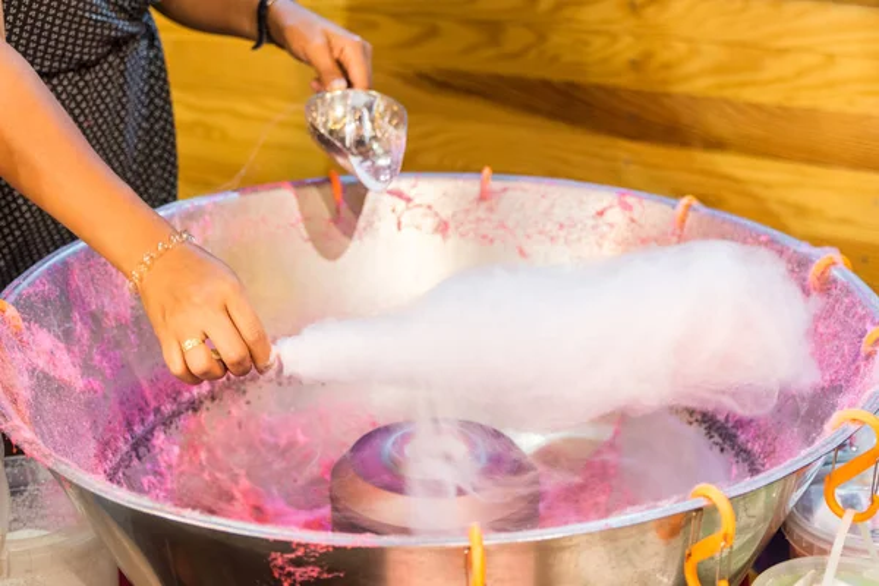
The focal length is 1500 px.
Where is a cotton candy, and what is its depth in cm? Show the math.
Pixel: (580, 337)
Edge pixels: (282, 359), (809, 324)
Apparent size = √((809 - 282)² + (359 - 324)²) = 528 px
Actual size ≈ 44.5 cm
Distance from the camera = focal length × actual size / apparent size = 1500 × 44.5 / 528 = 126.4 cm
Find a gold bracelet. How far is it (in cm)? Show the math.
Pixel: (154, 257)
Edge pixels: (129, 283), (185, 230)
Apparent size = √((185 - 129)² + (283 - 230)²) = 77 px
Actual size ≈ 5.4 cm
Distance from the camera = focal length × actual size / apparent size = 1500 × 5.4 / 77 = 105.2 cm
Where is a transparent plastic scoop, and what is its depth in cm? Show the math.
Pixel: (361, 134)
Edge pixels: (317, 94), (399, 169)
Apparent size = √((399 - 317)² + (169 - 94)²) = 111 px
Actual size ≈ 10.1 cm
Distance from the camera = focal length × actual size / apparent size = 1500 × 10.1 / 111 = 136.5 cm
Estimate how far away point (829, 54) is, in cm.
155.8
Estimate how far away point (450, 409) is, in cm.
128.2
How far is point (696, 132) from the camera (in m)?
1.66
